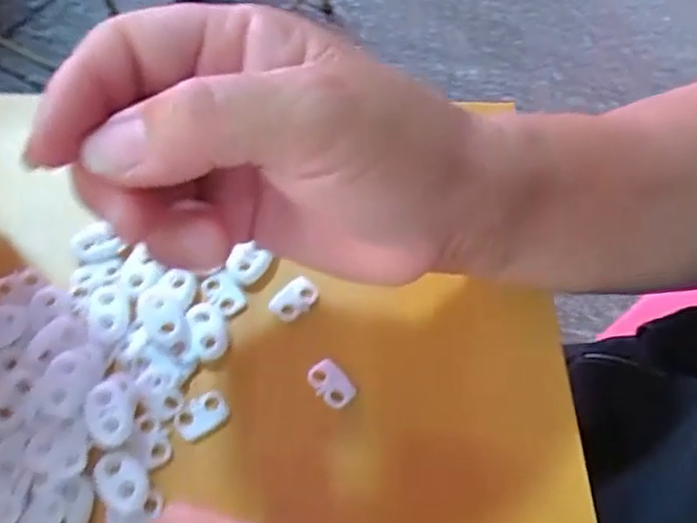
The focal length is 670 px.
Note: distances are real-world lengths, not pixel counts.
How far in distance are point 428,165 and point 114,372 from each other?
140mm

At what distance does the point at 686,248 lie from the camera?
0.274m

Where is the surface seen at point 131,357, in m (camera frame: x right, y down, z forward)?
(-0.079, 0.035, 0.244)

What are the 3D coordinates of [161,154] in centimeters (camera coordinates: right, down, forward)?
(-4.4, -2.5, 15.7)

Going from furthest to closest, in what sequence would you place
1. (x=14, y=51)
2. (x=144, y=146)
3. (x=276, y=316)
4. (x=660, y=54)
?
(x=660, y=54) → (x=14, y=51) → (x=276, y=316) → (x=144, y=146)

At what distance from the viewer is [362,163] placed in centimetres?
16.6

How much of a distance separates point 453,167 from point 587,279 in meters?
0.105

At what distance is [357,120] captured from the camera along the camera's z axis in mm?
162

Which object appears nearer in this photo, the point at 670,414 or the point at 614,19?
the point at 670,414

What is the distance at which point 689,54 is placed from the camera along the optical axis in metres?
1.101

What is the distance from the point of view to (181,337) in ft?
0.807

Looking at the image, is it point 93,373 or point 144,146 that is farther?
point 93,373

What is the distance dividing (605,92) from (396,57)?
336 millimetres

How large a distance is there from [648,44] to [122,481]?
3.803 ft

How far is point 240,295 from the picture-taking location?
26.3 cm

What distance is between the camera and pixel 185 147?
0.156 meters

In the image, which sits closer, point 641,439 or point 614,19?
point 641,439

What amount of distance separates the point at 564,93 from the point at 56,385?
996 mm

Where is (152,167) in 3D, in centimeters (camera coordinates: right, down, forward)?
(-4.6, -2.2, 15.8)

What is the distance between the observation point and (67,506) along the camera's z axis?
0.716ft

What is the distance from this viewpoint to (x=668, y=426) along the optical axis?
0.990 ft

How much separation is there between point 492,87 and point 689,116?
2.707 ft

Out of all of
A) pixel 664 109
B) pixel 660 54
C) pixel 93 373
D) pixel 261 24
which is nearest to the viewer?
pixel 261 24
